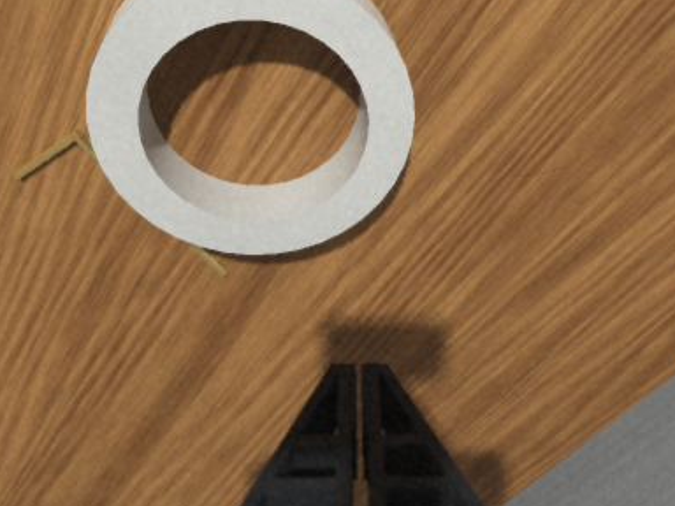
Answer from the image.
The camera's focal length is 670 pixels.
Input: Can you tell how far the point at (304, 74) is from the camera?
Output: The camera is 23.6 centimeters from the point at (304, 74).
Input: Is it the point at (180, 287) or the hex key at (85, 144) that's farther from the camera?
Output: The point at (180, 287) is further.
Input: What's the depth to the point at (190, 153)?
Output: Depth: 25.3 centimeters.
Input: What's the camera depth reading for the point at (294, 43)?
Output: Approximately 22.9 centimeters.
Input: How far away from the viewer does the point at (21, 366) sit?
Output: 31.7 centimeters or so.
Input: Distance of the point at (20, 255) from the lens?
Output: Maybe 27.6 centimeters.
